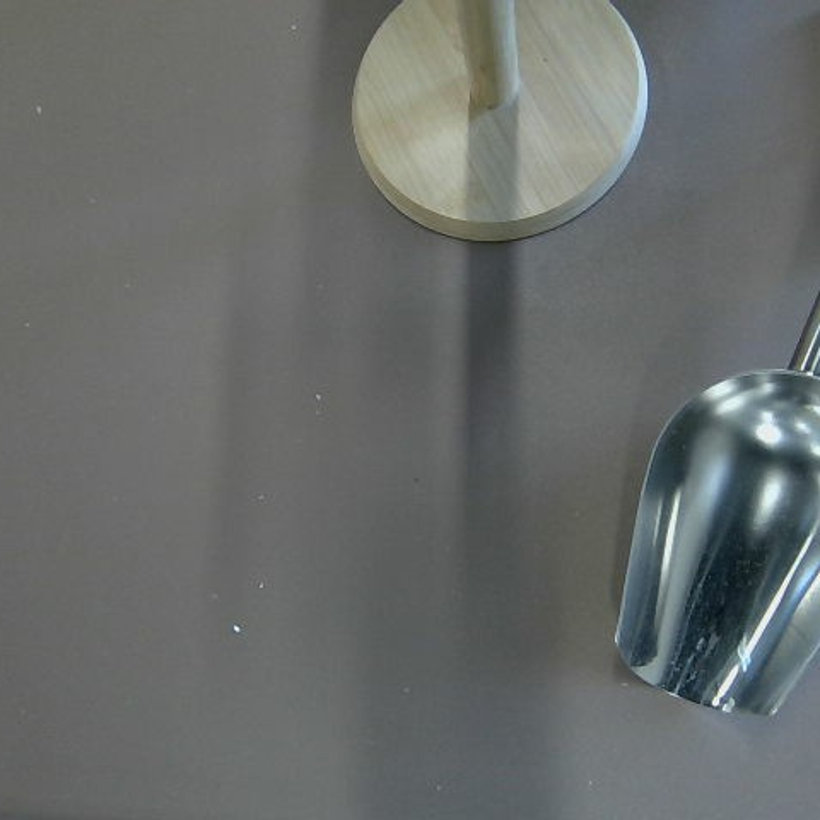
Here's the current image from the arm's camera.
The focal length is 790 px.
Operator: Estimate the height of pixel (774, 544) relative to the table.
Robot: ~2.3 cm
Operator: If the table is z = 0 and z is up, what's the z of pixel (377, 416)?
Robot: ~0.0 cm
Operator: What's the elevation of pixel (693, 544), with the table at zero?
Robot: ~2.4 cm
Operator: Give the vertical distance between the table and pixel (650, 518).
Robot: ~3.0 cm
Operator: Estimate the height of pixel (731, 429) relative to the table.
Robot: ~3.3 cm
